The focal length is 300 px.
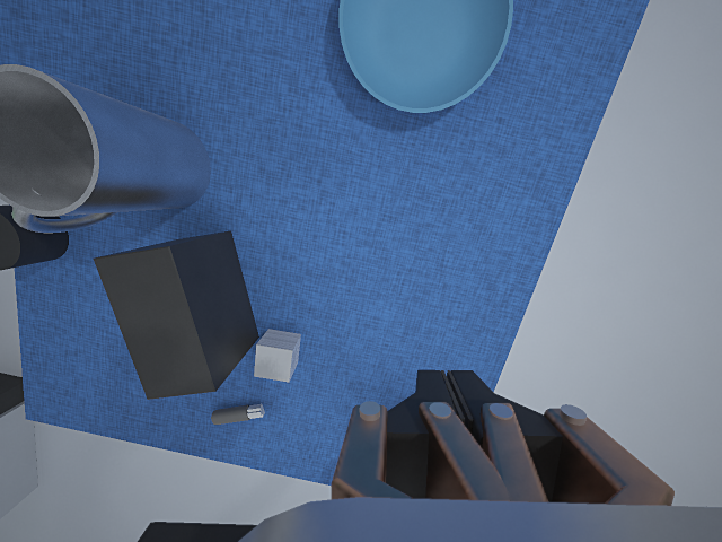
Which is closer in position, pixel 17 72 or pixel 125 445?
pixel 17 72

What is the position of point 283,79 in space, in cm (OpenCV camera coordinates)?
(-6.5, -16.0, 24.7)

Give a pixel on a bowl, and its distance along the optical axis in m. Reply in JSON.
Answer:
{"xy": [423, 47], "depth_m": 0.234}

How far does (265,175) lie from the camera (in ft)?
0.88

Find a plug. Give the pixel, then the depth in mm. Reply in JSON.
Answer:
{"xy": [237, 413], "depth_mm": 317}

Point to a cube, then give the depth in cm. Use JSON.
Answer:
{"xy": [276, 355], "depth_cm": 27.3}

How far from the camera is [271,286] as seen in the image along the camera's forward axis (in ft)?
0.96

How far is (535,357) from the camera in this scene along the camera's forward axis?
1067 mm

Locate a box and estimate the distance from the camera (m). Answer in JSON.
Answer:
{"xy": [181, 312], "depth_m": 0.206}

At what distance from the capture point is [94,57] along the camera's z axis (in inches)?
9.79

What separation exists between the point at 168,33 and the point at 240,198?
0.456 ft

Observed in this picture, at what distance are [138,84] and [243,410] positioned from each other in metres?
0.32

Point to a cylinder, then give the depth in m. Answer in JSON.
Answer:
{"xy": [27, 243], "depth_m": 0.254}

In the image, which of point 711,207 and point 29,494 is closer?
point 711,207

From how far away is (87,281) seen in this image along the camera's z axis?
30.0 cm

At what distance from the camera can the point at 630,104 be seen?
2.813 ft

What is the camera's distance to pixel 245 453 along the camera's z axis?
0.35 m

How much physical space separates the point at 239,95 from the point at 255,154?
0.157 feet

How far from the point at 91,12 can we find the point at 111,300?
238 millimetres

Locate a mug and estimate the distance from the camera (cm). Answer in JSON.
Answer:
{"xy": [63, 155], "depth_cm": 21.0}

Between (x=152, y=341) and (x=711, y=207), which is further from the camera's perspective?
(x=711, y=207)

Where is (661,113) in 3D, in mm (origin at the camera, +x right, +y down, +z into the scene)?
(875, -458, 860)

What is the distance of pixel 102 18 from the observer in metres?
0.24
